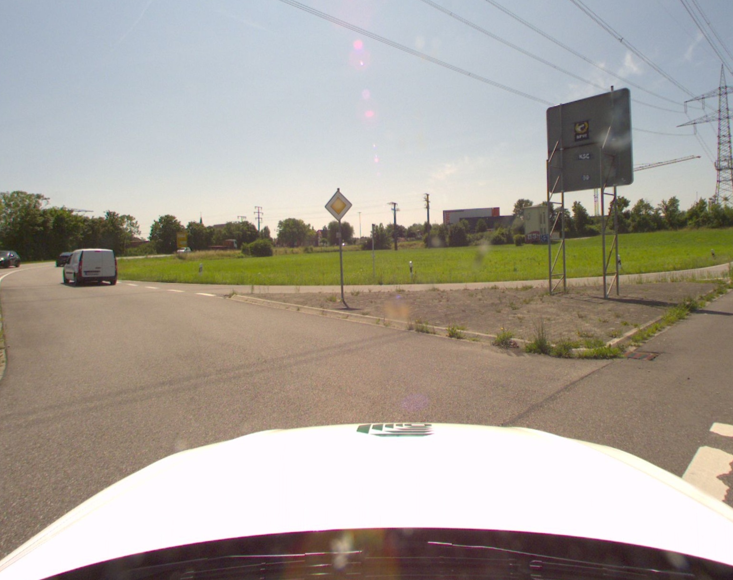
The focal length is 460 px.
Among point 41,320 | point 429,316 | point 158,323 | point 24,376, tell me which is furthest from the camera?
point 41,320

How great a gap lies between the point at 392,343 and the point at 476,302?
451 centimetres

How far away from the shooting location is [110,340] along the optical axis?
855cm

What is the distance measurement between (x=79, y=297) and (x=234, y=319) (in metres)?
9.54

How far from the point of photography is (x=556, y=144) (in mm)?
12651

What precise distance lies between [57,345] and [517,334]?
7733 mm

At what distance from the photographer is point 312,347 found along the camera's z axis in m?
7.40

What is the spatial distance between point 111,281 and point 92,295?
5.72m

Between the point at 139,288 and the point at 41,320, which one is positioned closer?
the point at 41,320

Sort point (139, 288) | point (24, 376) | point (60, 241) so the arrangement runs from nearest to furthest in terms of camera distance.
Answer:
point (24, 376) < point (139, 288) < point (60, 241)

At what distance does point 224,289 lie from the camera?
19.5 meters

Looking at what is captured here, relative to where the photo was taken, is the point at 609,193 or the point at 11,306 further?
the point at 11,306

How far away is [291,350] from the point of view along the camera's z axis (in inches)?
284

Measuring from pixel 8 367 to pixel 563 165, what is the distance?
516 inches

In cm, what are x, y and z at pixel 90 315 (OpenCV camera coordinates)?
(-693, 59, 1207)

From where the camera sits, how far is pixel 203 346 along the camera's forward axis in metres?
7.75

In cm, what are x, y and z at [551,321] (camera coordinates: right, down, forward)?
(347, 56, 845)

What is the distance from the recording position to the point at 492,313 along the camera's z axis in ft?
31.2

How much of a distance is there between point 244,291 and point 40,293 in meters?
8.63

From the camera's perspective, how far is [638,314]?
884 cm

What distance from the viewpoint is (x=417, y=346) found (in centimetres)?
731

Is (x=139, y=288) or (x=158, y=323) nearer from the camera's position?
(x=158, y=323)

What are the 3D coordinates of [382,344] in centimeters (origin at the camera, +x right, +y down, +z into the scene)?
(27, 84, 748)
